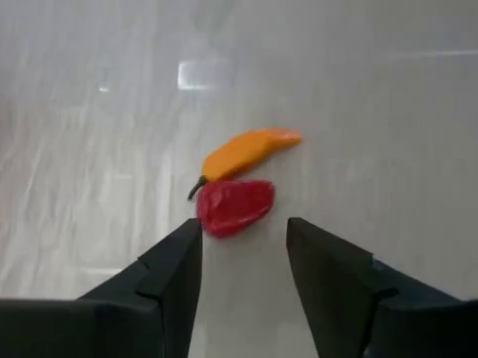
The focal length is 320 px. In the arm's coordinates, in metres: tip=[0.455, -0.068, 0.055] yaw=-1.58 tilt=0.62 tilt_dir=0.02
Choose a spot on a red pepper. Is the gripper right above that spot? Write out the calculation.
Red pepper: at (234, 202)
Going straight down, the gripper lands at: (239, 248)
Error right in the image: about -0.002 m
Error up in the image: about 0.019 m
Image right, in the arm's axes = (cos(yaw), sin(yaw)) = (cos(-1.58), sin(-1.58)) = (-0.009, -1.000)
Image up, in the arm's axes = (-sin(yaw), cos(yaw)) = (1.000, -0.009)
Move = error right * image right + error up * image up = -0.002 * (-0.009, -1.000) + 0.019 * (1.000, -0.009) = (0.019, 0.002) m
Target = tip + move = (0.455, -0.068) + (0.019, 0.002) = (0.474, -0.066) m
Length of the move = sqrt(0.019^2 + 0.002^2) = 0.019 m
Lined up (within 0.02 m)? 0.019 < 0.02, so yes
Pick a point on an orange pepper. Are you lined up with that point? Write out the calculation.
Orange pepper: at (247, 149)
Going straight down, the gripper lands at: (239, 248)
Error right in the image: about 0.005 m
Error up in the image: about 0.047 m
Image right, in the arm's axes = (cos(yaw), sin(yaw)) = (cos(-1.58), sin(-1.58)) = (-0.009, -1.000)
Image up, in the arm's axes = (-sin(yaw), cos(yaw)) = (1.000, -0.009)
Move = error right * image right + error up * image up = 0.005 * (-0.009, -1.000) + 0.047 * (1.000, -0.009) = (0.047, -0.005) m
Target = tip + move = (0.455, -0.068) + (0.047, -0.005) = (0.502, -0.073) m
Length of the move = sqrt(0.047^2 + (-0.005)^2) = 0.047 m
Lined up (within 0.02 m)? 0.047 >= 0.02, so no
